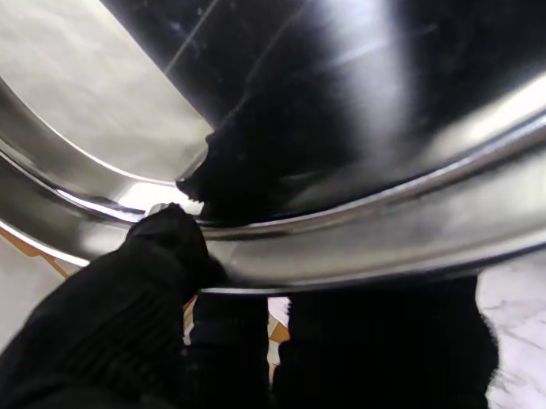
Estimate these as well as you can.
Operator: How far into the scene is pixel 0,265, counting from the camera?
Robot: ~25.2 inches
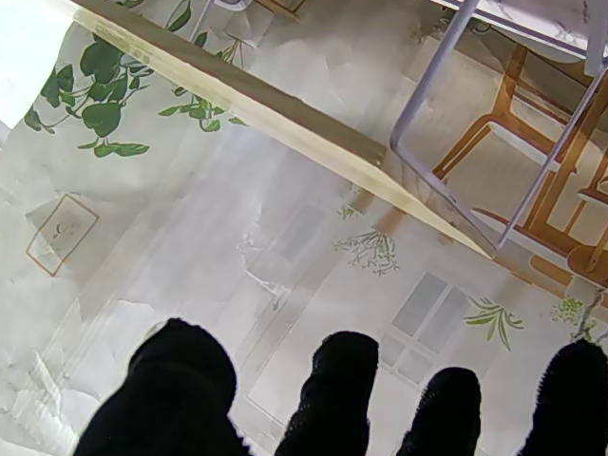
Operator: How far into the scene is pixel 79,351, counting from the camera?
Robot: ~35.0 inches
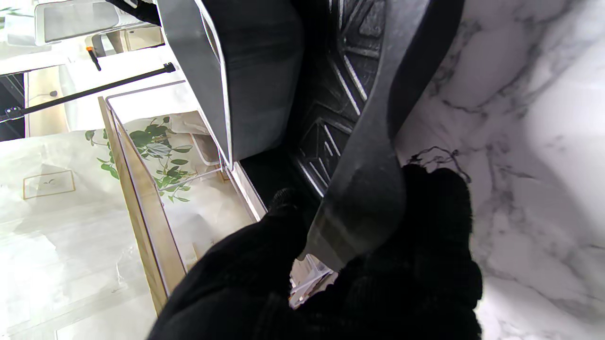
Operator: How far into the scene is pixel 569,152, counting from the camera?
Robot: ~3.5 inches
